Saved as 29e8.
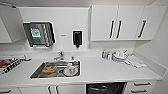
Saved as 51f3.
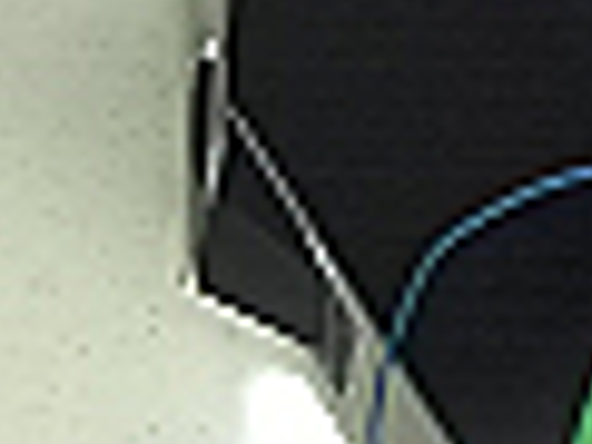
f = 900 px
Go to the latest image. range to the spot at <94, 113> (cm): 74.4
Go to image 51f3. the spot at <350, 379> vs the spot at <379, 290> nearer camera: spot at <379, 290>
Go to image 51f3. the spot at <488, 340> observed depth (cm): 39.2
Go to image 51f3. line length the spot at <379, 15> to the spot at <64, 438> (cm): 46.3
